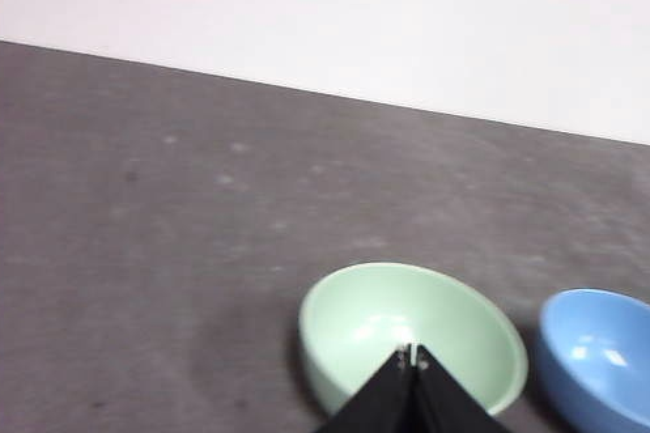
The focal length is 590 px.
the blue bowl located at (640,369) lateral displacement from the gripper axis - Right 17.6 centimetres.
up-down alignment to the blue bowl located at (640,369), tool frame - Down 17.8 centimetres.
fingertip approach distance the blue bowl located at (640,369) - 28.0 centimetres.
